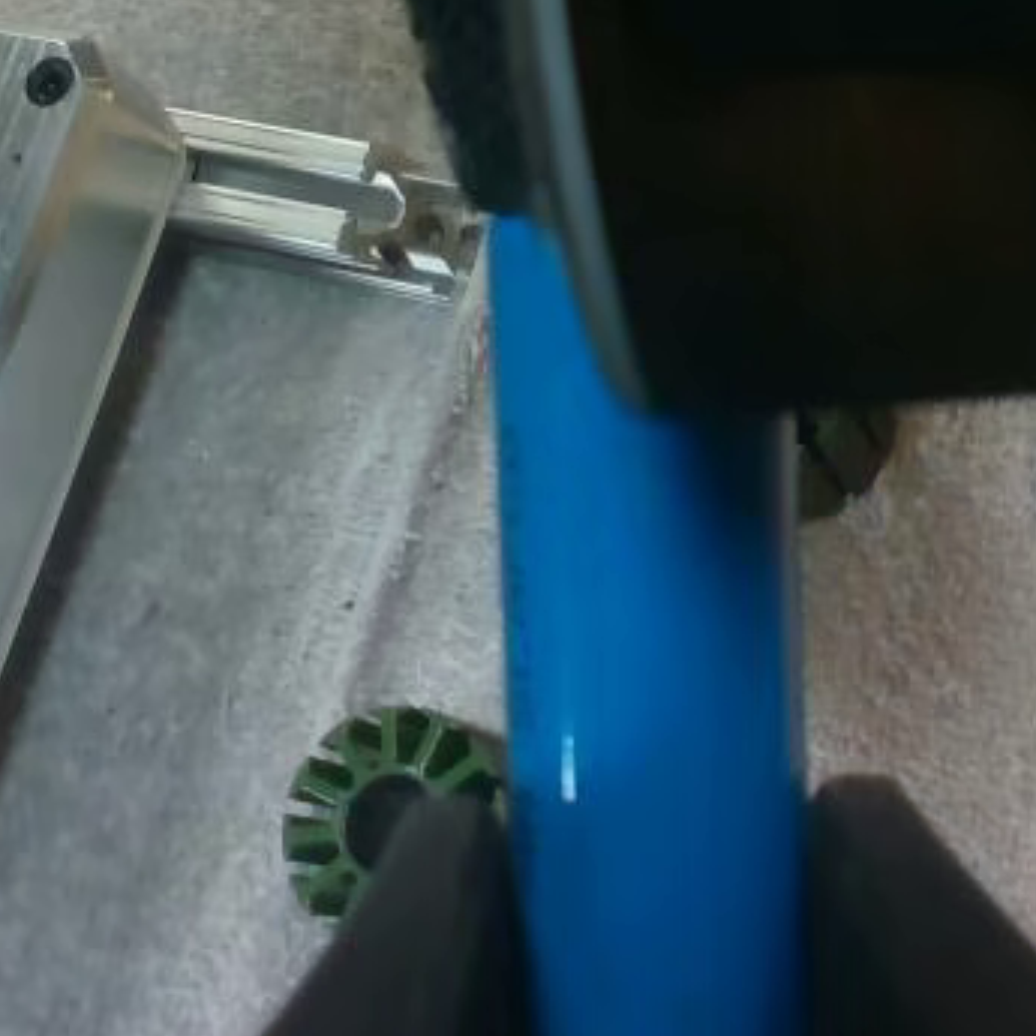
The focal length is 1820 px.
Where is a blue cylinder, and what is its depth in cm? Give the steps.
Position in the image: (653, 623)
Opposite edges: (505, 637), (796, 626)
Span in the image = √((796 - 505)² + (637 - 626)²) = 291 px
True span ≈ 1.5 cm
Distance = focal length · true span / span in the image = 1820 · 1.5 / 291 = 9.4 cm
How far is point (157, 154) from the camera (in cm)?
36.6
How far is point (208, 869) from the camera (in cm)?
34.7
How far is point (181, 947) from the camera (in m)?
0.344
